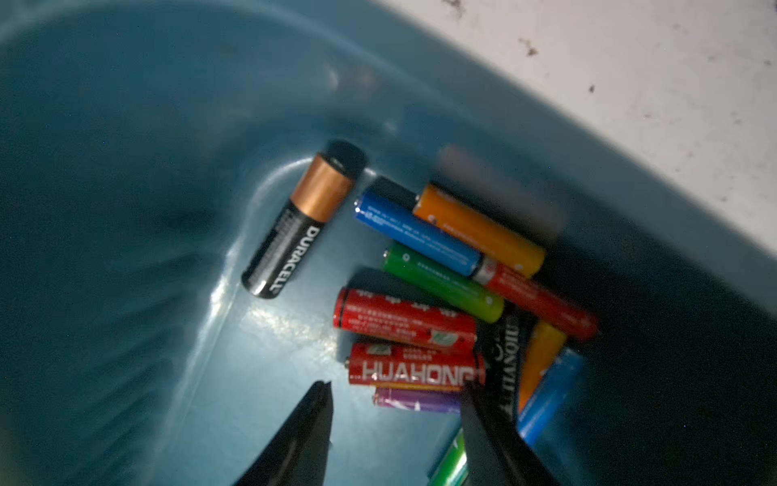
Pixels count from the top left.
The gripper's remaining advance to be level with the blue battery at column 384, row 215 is 17mm.
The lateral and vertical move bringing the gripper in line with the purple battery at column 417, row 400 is 10mm to the right and 4mm down.
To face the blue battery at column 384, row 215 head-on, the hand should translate 2mm to the left and 57mm up.
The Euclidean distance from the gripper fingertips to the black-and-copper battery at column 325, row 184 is 71mm.
